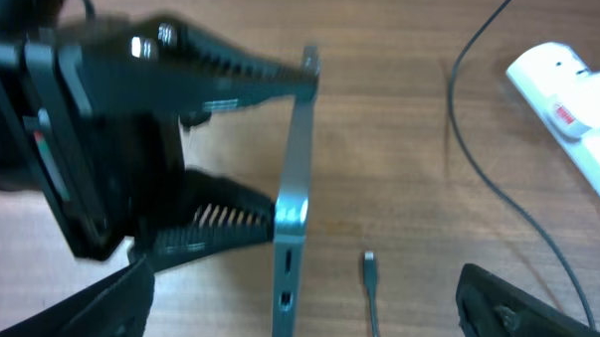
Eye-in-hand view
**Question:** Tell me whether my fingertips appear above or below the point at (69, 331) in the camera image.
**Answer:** above

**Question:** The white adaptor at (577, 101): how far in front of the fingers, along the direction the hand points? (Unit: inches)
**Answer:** approx. 8.8 in

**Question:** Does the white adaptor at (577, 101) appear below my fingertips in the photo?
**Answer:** no

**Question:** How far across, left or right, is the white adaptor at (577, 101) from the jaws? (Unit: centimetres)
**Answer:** 25.2 cm right

